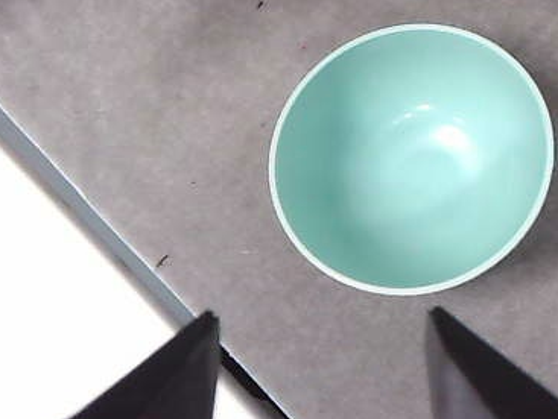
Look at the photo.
(1) What is the distance between pixel (x=532, y=418) and pixel (x=137, y=415), measured point to point? [cm] Return JSON.
Solution: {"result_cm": 4.8}
(2) Tell me the distance from the viewpoint to pixel (x=312, y=280). [cm] Return JSON.
Solution: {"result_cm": 34.4}
(3) Give me the direct distance from pixel (x=262, y=84) to pixel (x=312, y=280). [cm] Return JSON.
Solution: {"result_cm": 11.7}
(4) Estimate, in the real 3D scene, the distance from pixel (x=93, y=371) to pixel (x=502, y=328). [cm] Return JSON.
Solution: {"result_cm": 21.1}
(5) What's the distance from my viewpoint to pixel (x=262, y=84)? [cm] Return JSON.
Solution: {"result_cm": 38.5}
(6) Which is nearer in depth, pixel (x=137, y=415) or pixel (x=546, y=378)? Return JSON.
Solution: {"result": "pixel (x=137, y=415)"}
(7) Guess how far pixel (x=502, y=328) is from the lens. [cm] Return JSON.
Solution: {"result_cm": 30.5}
(8) Relative to the camera, is pixel (x=93, y=371) nearer than pixel (x=532, y=418)? Return JSON.
Solution: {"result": false}
